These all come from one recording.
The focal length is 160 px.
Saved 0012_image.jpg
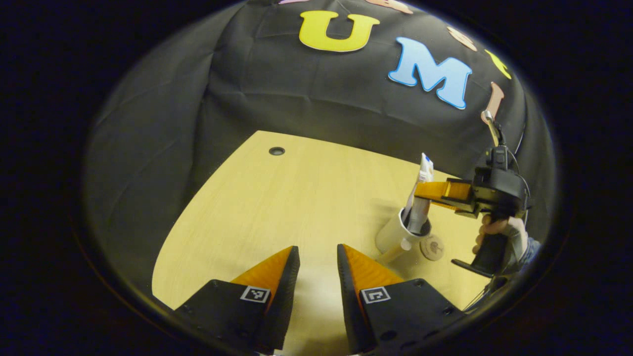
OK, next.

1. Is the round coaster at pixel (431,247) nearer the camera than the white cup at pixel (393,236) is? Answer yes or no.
No.
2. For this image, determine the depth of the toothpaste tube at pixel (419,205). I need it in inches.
9.9
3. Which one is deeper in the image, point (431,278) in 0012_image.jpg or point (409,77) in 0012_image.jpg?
point (409,77) in 0012_image.jpg
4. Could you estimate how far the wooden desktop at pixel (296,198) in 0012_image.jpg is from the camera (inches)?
16.5
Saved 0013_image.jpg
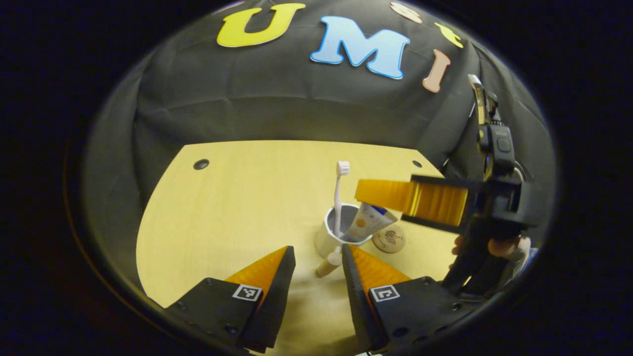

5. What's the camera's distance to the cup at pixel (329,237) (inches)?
9.2
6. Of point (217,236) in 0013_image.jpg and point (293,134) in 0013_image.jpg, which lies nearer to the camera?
point (217,236) in 0013_image.jpg
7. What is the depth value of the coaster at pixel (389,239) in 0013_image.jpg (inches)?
13.4
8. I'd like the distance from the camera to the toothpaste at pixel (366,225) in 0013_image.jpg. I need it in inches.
7.2
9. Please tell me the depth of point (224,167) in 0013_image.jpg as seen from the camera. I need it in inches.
17.7
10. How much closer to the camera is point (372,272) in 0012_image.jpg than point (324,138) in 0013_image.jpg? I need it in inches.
21.7
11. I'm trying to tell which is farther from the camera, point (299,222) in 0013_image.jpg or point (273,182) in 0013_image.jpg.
point (273,182) in 0013_image.jpg
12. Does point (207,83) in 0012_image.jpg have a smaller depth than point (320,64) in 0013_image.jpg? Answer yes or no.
No.
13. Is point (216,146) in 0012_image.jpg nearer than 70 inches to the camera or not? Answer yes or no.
Yes.
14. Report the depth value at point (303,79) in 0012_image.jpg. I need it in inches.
19.8
